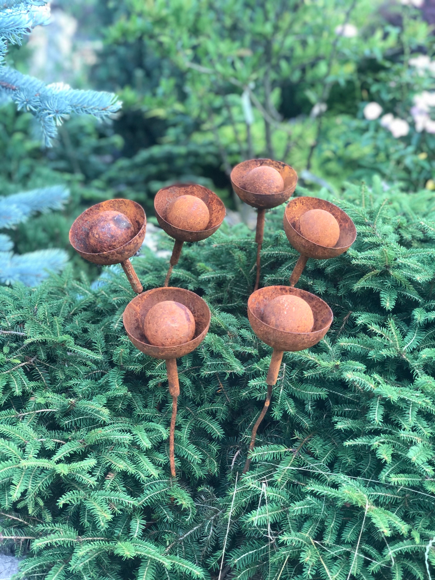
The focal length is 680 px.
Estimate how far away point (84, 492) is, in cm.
84.5
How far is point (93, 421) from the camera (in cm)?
91.5
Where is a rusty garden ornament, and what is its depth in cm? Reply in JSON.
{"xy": [166, 353], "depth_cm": 75.9}
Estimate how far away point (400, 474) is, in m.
0.82
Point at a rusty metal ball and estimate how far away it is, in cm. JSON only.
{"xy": [289, 314], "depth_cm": 75.1}
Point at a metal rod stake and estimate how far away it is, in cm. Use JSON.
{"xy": [267, 402], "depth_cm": 85.7}
